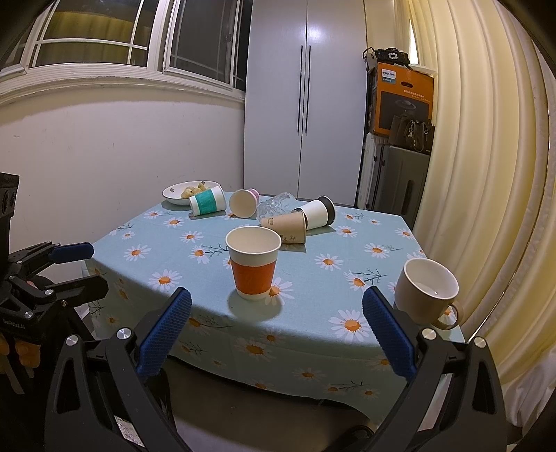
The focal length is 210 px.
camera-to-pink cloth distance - No pink cloth in this image.
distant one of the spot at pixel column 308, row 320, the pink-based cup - The pink-based cup.
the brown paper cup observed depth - 42 cm.
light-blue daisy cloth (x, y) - column 348, row 264
